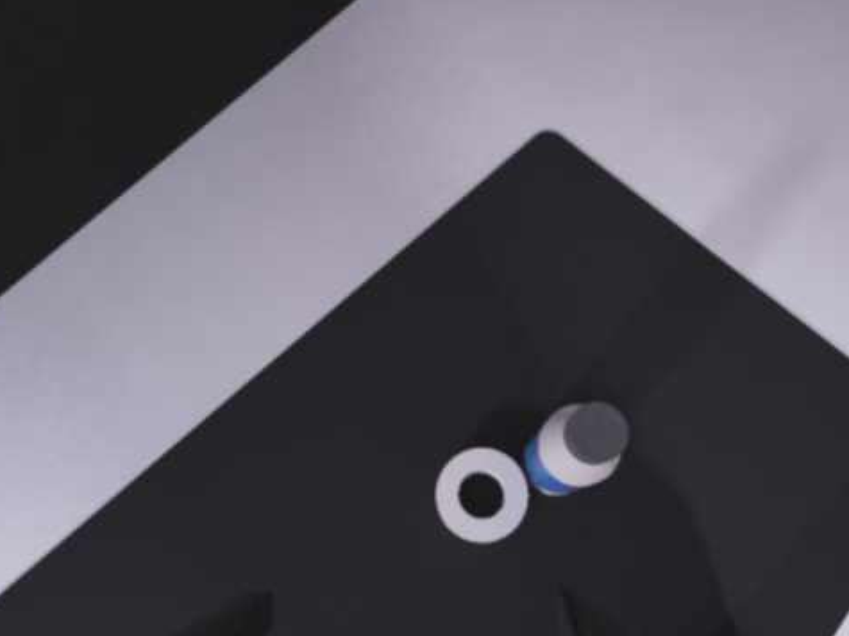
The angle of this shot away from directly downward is 24 degrees.
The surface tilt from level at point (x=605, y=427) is 0 degrees.
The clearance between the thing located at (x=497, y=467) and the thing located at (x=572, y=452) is 0.5 centimetres.
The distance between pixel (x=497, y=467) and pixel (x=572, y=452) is 9.2 centimetres.
